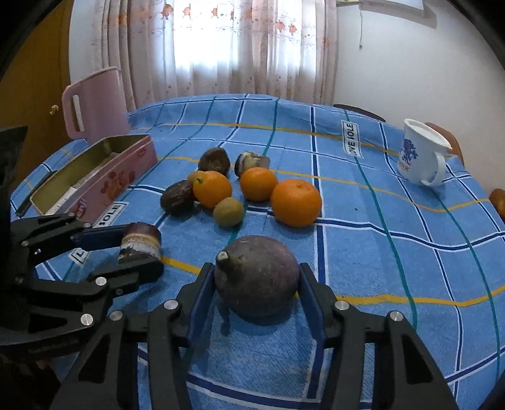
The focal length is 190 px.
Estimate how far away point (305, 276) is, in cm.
10.0
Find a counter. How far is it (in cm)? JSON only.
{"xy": [394, 259], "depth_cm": 13.9}
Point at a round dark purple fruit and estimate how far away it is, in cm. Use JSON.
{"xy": [258, 277], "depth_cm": 9.1}
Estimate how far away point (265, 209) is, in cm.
19.1
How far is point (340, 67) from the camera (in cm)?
166.9
